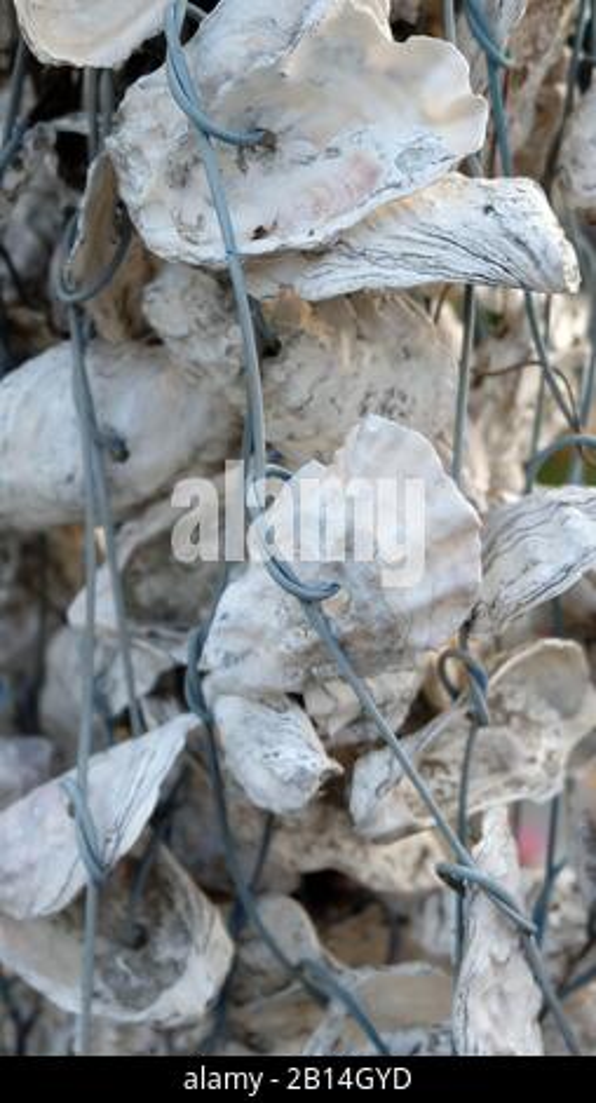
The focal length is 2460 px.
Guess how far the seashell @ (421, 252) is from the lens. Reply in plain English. 62.8 cm, roughly.
